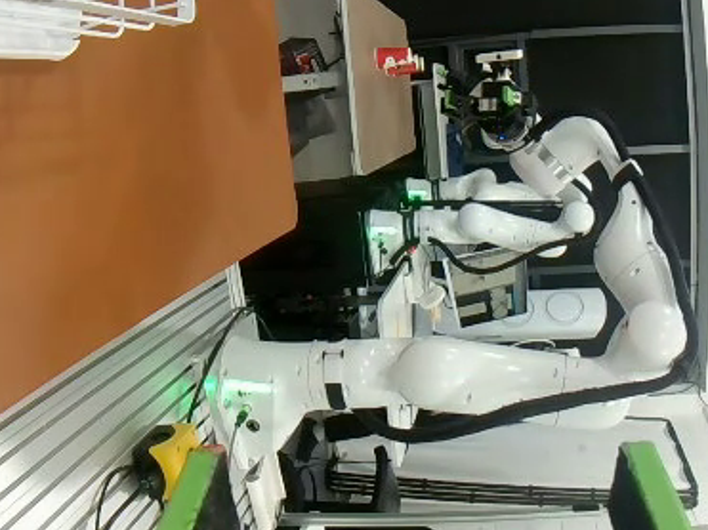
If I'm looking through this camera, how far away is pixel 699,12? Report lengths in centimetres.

Roughly 409.3 cm from the viewpoint.

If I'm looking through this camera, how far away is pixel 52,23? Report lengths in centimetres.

Roughly 54.0 cm from the viewpoint.

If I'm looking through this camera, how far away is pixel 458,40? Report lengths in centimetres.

Roughly 454.3 cm from the viewpoint.

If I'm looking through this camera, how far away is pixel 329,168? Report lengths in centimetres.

Roughly 254.1 cm from the viewpoint.

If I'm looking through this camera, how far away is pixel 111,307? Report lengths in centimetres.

Roughly 64.4 cm from the viewpoint.

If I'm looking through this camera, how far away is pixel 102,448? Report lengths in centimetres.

Roughly 74.8 cm from the viewpoint.

